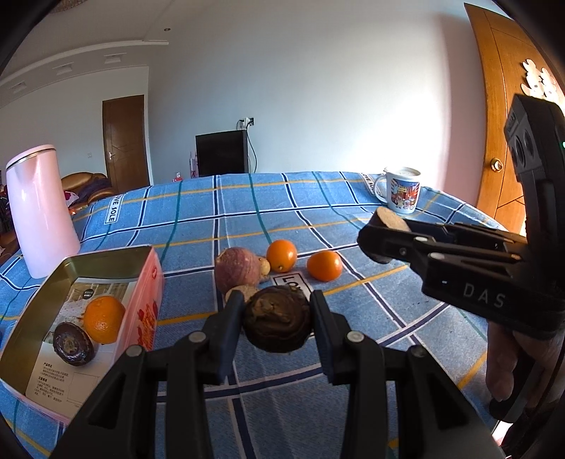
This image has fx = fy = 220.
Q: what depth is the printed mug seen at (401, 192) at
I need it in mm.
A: 417 mm
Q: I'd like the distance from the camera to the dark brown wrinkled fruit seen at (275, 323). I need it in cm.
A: 9.8 cm
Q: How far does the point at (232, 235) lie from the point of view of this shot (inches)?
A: 13.1 in
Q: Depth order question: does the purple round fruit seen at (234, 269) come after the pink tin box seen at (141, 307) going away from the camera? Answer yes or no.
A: yes
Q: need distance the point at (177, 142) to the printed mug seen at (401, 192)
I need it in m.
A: 3.055 m
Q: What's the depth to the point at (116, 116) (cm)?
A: 268.8 cm
